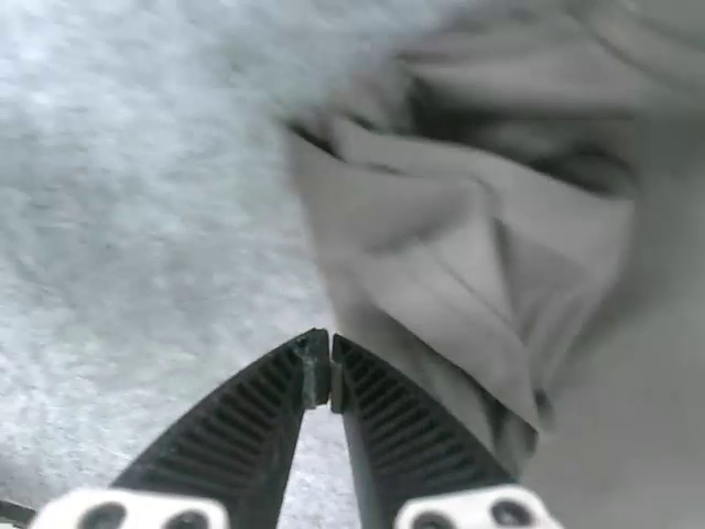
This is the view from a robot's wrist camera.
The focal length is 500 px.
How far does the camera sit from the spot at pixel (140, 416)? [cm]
19.3 cm
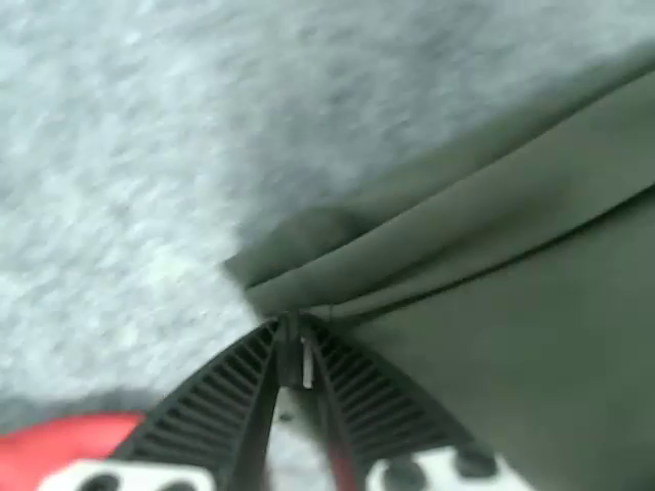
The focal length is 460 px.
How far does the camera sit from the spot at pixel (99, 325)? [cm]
14.3 cm
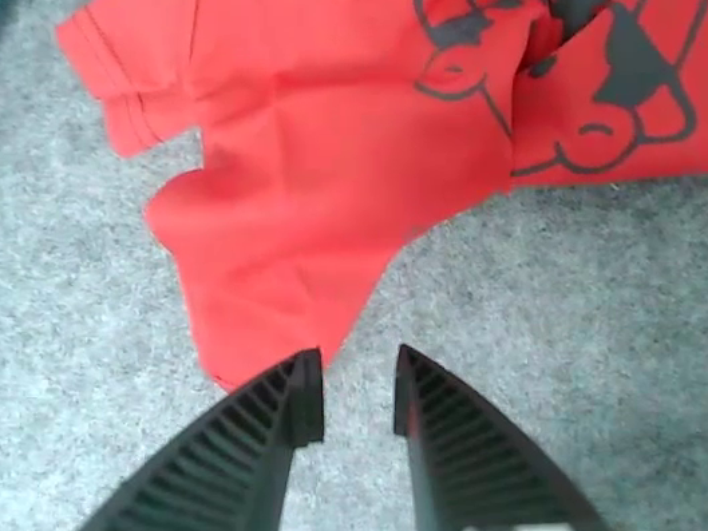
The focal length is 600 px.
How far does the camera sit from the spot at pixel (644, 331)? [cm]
22.1 cm
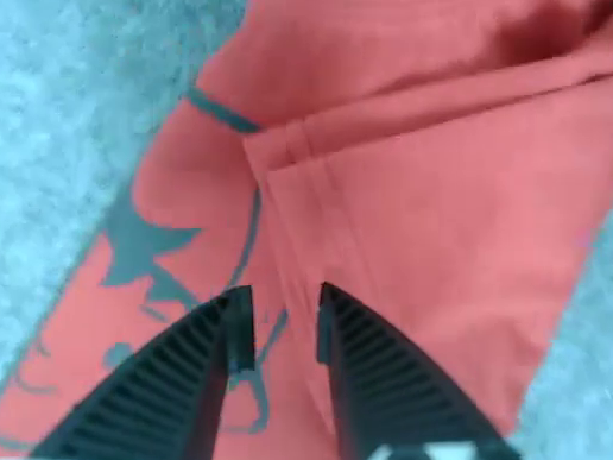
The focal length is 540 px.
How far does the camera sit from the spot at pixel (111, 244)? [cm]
17.8 cm
